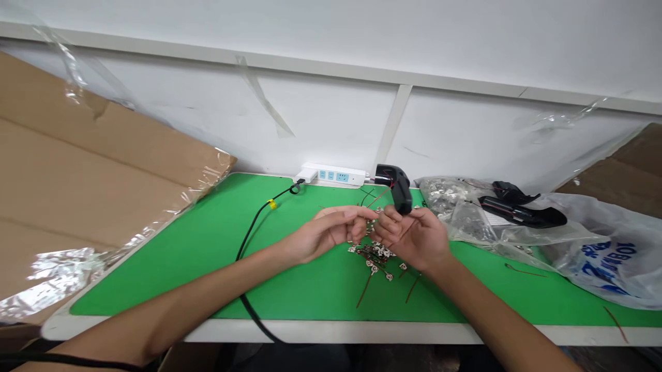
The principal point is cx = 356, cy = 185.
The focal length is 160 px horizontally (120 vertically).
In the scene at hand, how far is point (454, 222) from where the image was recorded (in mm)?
361

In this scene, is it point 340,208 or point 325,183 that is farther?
point 325,183

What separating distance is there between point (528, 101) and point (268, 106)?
1.737 feet

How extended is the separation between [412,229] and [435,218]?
44 mm

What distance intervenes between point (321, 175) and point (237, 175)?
0.23 m

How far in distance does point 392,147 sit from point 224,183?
0.45 meters

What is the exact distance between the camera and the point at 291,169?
501 millimetres

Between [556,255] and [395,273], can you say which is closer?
[395,273]

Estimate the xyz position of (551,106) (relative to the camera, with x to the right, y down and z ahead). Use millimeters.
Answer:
(403, -216, 338)

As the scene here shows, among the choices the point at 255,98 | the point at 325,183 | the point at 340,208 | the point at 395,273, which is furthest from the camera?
the point at 325,183

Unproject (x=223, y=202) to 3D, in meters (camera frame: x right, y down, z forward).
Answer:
(-0.299, 0.052, 0.366)

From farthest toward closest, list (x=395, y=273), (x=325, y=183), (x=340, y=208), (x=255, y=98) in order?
(x=325, y=183)
(x=255, y=98)
(x=395, y=273)
(x=340, y=208)

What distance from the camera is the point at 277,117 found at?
0.36 metres

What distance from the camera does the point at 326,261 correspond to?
286mm

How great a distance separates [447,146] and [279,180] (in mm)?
473

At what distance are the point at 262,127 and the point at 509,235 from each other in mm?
629

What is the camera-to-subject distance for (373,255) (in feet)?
1.00

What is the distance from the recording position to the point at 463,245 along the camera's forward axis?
1.135 feet

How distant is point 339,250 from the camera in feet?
1.01

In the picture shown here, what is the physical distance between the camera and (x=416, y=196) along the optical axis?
47.3cm

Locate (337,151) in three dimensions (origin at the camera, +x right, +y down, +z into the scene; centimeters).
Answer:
(-5.2, -11.8, 44.2)

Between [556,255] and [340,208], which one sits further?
[556,255]

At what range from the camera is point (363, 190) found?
1.532 ft
